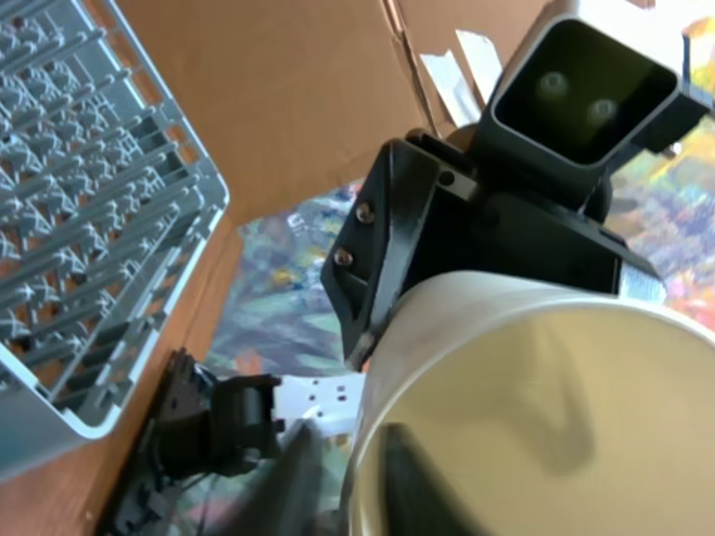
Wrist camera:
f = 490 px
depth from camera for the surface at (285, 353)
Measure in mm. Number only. 1171
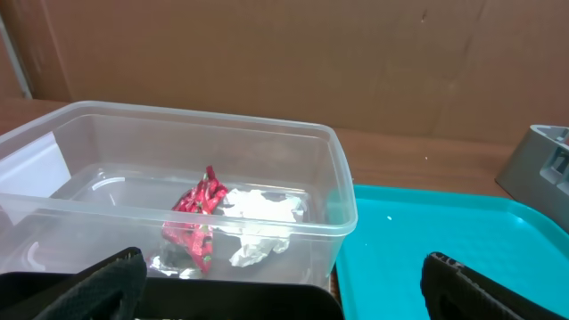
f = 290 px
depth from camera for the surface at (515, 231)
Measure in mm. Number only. 377
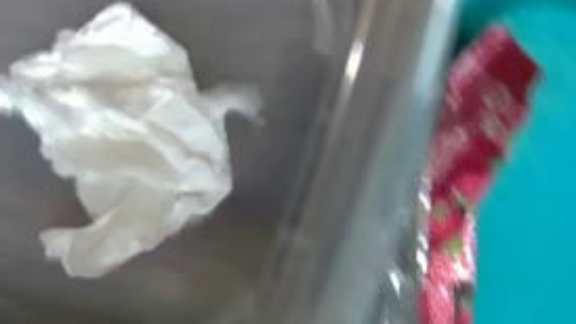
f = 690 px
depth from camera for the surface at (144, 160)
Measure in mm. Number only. 237
